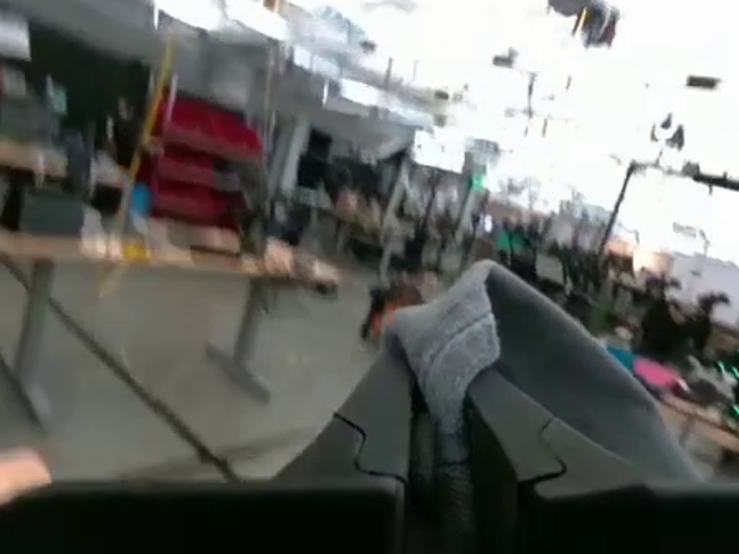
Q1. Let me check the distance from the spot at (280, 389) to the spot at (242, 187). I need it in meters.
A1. 2.69 m

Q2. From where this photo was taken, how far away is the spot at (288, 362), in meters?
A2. 3.64 m

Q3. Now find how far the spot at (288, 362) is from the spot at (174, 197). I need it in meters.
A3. 2.19 m

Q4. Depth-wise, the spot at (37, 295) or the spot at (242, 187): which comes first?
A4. the spot at (37, 295)

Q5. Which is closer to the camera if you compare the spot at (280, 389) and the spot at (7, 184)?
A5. the spot at (7, 184)

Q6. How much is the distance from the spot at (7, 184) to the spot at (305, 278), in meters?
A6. 1.43 m

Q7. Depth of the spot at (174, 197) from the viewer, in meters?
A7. 4.88 m

